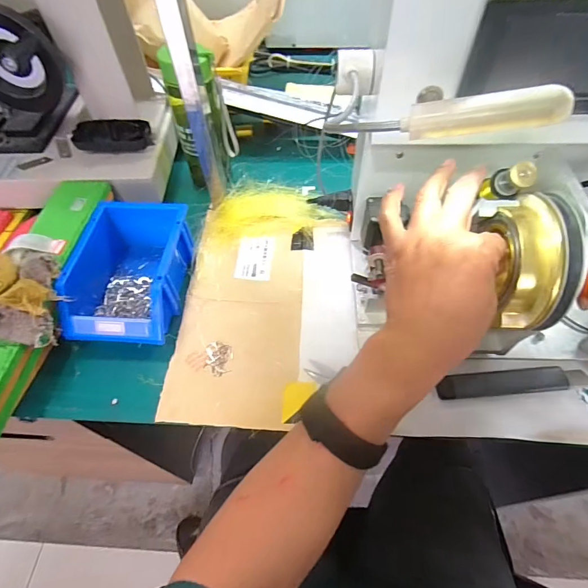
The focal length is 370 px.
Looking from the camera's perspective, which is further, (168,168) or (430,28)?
(168,168)

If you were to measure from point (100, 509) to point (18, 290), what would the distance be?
0.89 metres

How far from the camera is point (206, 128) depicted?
0.46 metres

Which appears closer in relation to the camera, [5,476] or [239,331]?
[239,331]

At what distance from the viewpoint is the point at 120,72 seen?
51.0 cm

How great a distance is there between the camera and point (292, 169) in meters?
0.63

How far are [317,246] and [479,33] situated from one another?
0.30m

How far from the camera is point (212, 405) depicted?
1.362ft

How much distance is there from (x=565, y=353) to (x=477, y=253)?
10.25 inches

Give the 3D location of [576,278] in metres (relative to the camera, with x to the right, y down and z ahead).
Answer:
(0.213, -0.012, 0.279)

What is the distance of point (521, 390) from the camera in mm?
415

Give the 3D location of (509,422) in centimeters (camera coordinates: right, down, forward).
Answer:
(23.5, 13.9, 40.2)

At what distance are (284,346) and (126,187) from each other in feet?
1.09

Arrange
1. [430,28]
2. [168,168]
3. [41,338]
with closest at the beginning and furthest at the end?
[430,28] → [41,338] → [168,168]

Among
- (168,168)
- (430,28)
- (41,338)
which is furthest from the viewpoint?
(168,168)

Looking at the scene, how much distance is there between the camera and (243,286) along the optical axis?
49.9 centimetres

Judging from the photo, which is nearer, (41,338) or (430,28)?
(430,28)

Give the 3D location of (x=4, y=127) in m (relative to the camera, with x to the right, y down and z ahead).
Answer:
(-0.449, -0.259, 0.574)

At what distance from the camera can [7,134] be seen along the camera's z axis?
57.2cm

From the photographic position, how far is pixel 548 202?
29.8cm

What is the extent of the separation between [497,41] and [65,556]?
1431 mm

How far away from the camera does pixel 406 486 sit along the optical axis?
1.846 feet

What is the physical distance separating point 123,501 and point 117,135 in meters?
0.94
